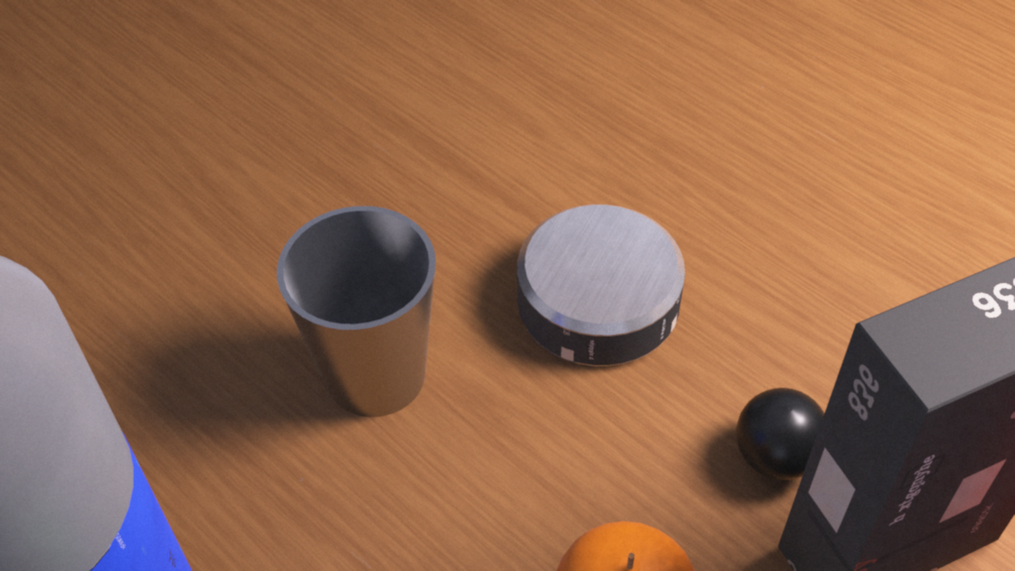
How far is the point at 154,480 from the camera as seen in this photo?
0.593 meters

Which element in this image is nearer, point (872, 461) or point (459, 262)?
point (872, 461)

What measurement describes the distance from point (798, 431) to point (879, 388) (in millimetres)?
131

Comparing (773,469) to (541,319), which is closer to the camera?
(773,469)

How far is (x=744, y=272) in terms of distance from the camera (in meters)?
0.665

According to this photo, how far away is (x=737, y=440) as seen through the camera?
1.897 ft

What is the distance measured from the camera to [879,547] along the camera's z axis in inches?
19.46

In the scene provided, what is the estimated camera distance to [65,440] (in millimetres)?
360

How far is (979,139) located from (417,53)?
34.1 cm

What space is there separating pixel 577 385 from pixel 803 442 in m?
0.119

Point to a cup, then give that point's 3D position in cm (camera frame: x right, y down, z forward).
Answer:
(358, 288), at (-7.4, 0.1, 61.3)

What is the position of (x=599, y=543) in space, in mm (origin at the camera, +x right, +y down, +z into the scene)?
(38, 106, 511)

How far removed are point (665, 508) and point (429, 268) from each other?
0.518 ft

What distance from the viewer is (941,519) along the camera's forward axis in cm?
50.4

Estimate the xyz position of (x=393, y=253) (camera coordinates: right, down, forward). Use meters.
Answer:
(-0.055, -0.015, 0.594)

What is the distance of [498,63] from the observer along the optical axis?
76.9cm

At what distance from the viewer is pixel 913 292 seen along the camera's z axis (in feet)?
2.149
